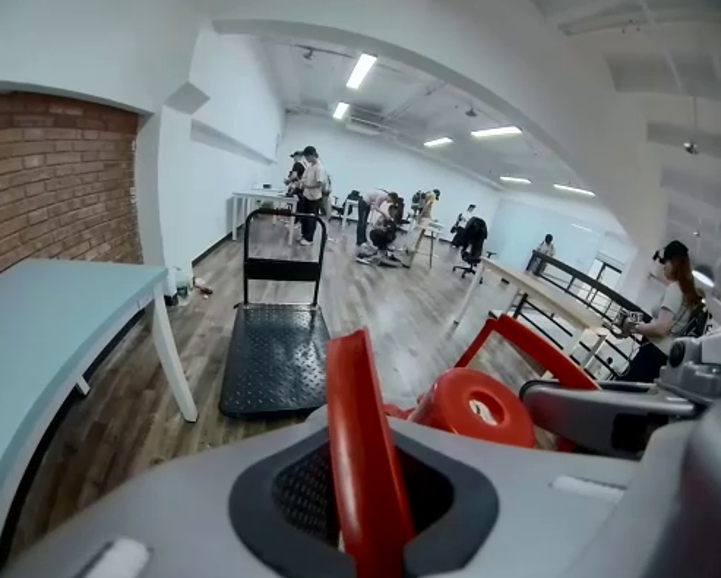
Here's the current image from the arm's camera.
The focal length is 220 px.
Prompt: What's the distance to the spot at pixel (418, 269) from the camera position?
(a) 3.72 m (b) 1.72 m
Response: (a)

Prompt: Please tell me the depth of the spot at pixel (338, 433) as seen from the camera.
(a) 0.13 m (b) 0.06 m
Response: (b)

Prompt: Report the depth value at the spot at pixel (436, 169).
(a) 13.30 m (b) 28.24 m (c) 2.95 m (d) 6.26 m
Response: (d)

